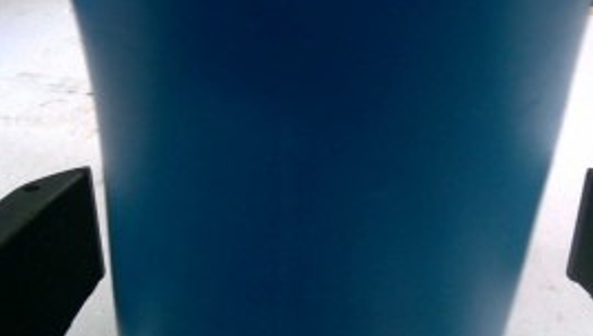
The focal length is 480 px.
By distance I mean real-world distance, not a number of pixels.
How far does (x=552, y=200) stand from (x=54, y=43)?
1.014ft

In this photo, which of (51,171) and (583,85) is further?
(583,85)

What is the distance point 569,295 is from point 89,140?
20.8cm

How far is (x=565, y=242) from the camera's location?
0.584 ft

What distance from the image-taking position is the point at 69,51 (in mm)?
307

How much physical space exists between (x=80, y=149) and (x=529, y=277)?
194mm

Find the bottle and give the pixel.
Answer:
(330, 147)

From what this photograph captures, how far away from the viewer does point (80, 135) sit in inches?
9.06

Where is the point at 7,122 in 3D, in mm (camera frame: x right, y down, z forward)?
(-146, -23, 238)

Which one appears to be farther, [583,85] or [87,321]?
[583,85]

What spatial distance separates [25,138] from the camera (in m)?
0.23

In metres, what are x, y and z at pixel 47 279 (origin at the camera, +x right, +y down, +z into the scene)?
(-0.040, 0.018, 0.077)

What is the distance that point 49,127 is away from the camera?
0.773 feet

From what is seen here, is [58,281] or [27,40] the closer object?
[58,281]

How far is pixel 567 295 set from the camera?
0.16m

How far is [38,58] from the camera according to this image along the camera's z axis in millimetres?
299

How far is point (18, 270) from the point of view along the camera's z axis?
6.9 centimetres

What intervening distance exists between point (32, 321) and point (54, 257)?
11mm
